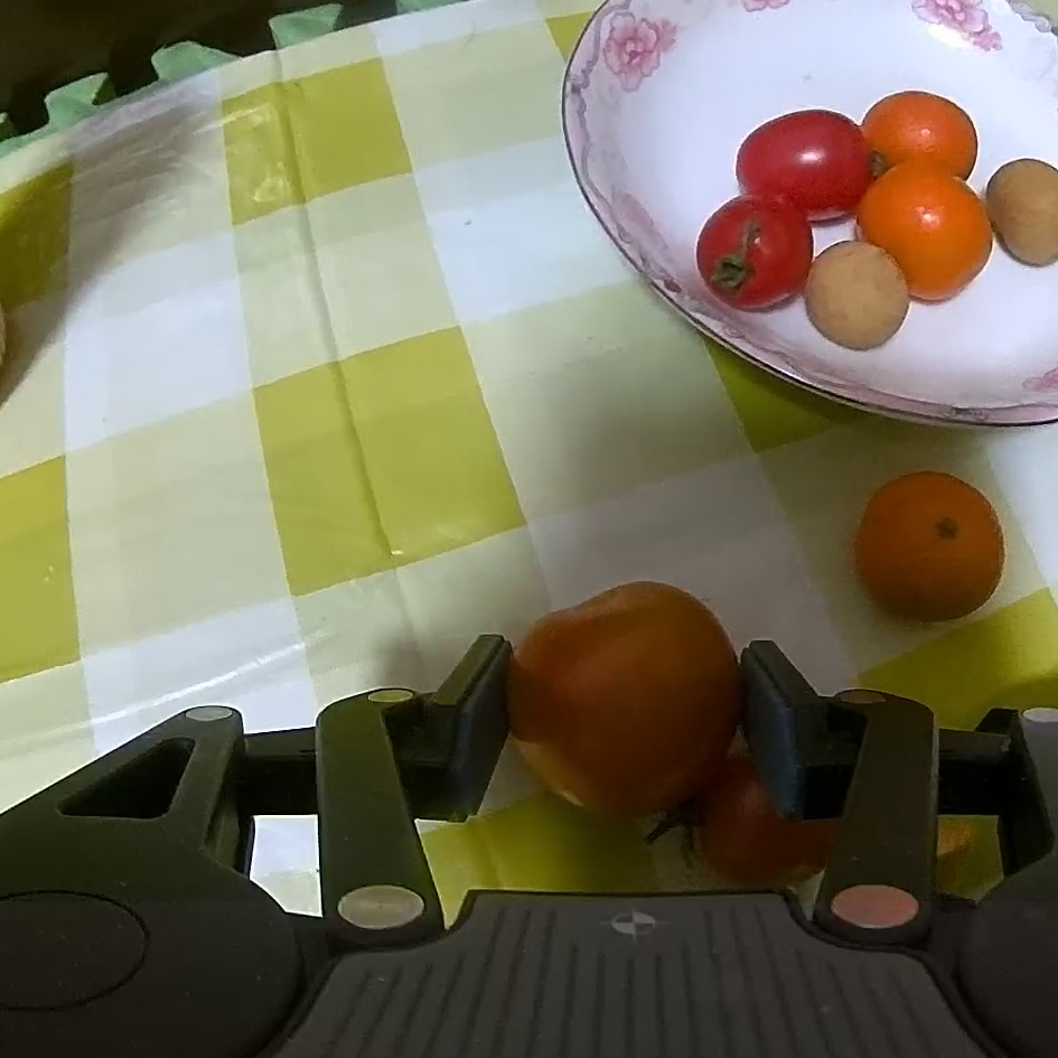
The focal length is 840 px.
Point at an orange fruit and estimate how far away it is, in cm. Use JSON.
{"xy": [929, 536], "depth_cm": 16.5}
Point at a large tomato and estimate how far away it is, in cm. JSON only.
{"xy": [625, 687], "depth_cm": 12.7}
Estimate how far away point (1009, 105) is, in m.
0.237
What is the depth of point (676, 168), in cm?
21.7
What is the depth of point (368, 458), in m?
0.188
